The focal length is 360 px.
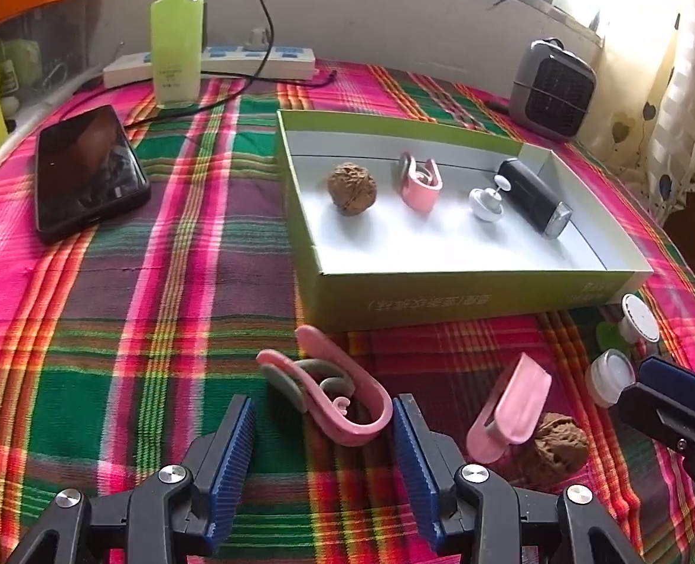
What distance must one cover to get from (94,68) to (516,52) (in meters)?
0.74

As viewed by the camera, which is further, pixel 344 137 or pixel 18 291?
pixel 344 137

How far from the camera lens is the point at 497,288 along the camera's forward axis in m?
0.15

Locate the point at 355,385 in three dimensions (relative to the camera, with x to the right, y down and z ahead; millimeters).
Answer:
(3, 35, 121)

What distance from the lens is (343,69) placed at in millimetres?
436

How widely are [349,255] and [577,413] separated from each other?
14.1 cm

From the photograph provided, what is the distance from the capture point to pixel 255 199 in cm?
20.0

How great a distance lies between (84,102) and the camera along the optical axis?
291mm

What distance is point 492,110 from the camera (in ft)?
1.47

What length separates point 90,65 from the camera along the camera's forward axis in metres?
0.41

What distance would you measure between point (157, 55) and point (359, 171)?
222mm

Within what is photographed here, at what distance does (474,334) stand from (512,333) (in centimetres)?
2.4

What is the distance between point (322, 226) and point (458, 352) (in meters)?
0.10

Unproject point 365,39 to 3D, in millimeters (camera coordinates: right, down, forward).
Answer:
(37, -406, 511)

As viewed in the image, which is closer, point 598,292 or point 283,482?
point 283,482

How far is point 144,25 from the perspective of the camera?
40.5 cm

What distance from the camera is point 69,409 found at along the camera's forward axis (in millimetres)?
103

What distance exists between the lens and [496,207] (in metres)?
0.22

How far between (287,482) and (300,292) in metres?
0.08

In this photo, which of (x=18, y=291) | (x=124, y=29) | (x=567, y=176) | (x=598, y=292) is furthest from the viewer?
(x=124, y=29)

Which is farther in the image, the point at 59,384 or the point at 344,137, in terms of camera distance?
the point at 344,137

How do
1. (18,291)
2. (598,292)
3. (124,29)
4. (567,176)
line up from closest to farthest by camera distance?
(18,291) → (598,292) → (567,176) → (124,29)

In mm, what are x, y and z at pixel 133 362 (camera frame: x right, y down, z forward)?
(-84, 31, 123)
